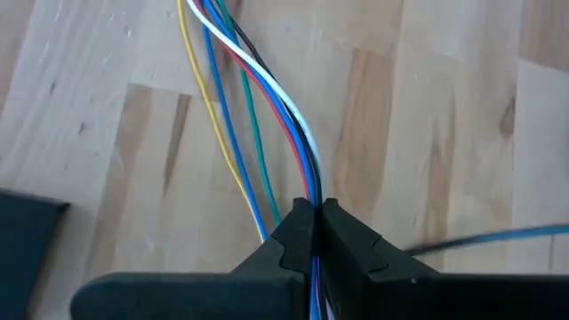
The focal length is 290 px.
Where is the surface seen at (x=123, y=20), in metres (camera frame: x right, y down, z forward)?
(-0.075, -0.065, 0.132)

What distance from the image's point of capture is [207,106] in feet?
0.451

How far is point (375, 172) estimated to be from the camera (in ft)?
0.510

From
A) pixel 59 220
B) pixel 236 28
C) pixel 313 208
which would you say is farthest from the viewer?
pixel 236 28

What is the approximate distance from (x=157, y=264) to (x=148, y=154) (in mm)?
49

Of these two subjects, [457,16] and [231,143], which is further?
[457,16]

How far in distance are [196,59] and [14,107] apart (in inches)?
3.06

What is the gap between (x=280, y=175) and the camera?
0.470ft

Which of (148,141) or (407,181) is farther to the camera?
(407,181)

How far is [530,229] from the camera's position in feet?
0.580

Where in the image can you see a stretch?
(311, 181)

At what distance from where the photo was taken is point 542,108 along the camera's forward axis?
187 millimetres

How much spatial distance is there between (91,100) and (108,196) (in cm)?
4.3

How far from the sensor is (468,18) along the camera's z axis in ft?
0.586

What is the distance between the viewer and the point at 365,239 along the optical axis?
0.071 m

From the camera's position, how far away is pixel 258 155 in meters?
0.141

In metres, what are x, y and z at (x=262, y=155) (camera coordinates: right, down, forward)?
(-0.012, -0.004, 0.142)

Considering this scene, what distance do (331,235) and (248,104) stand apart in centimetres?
8.5
